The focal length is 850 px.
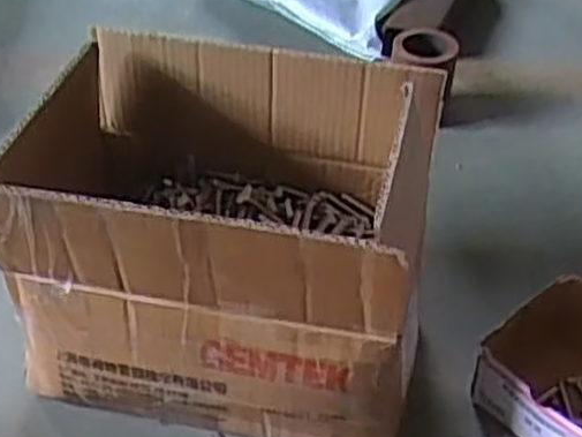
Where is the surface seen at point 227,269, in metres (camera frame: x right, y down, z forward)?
(-0.047, 0.038, 0.630)

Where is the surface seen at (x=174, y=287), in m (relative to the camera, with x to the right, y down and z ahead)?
(-0.091, 0.054, 0.661)

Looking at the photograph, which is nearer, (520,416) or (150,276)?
(150,276)

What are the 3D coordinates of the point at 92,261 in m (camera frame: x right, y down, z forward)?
(-0.150, 0.032, 0.643)

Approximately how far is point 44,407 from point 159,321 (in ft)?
0.635

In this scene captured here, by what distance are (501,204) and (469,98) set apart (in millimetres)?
206

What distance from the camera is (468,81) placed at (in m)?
1.207

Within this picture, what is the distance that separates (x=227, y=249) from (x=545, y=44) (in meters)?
0.864

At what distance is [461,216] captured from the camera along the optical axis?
99.9 centimetres

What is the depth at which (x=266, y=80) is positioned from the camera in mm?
785

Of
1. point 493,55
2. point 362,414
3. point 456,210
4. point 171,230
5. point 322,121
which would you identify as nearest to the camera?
point 171,230

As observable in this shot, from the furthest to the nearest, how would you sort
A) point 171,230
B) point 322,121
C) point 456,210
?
point 456,210 → point 322,121 → point 171,230

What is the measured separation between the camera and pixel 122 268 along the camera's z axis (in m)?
0.652

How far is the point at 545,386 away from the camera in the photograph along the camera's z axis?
80.1 centimetres

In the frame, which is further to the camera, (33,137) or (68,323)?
(33,137)

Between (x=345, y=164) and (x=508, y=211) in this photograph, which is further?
(x=508, y=211)

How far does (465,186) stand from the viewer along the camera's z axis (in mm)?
1040

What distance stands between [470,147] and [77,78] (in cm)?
51.8

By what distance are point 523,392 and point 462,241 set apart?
0.269 m

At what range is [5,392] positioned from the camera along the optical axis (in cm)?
81.1

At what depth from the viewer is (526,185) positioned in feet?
3.446

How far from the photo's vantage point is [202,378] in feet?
2.367

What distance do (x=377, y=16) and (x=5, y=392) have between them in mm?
765
